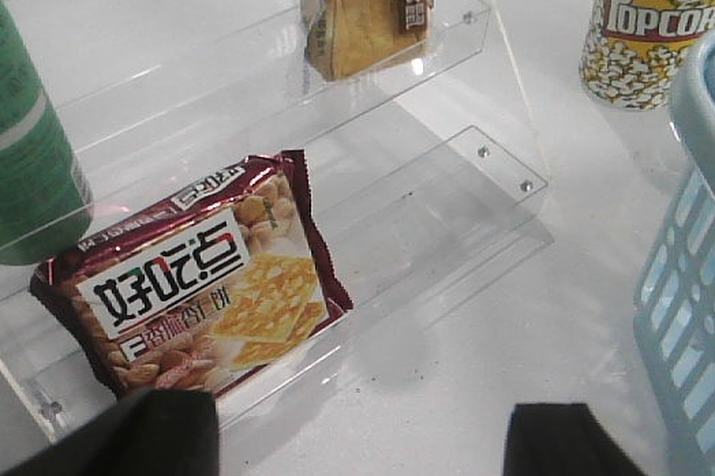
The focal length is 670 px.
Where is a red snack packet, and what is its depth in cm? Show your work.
Position in the image: (199, 289)
Edges: (85, 350), (317, 231)
Apparent size = sqrt((317 - 85)^2 + (350 - 231)^2) = 261 px
Physical size ≈ 13.6 cm
Depth = focal length * physical size / apparent size = 670 * 13.6 / 261 = 34.9 cm
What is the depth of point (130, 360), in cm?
33.6
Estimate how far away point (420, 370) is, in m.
0.420
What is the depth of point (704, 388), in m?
0.350
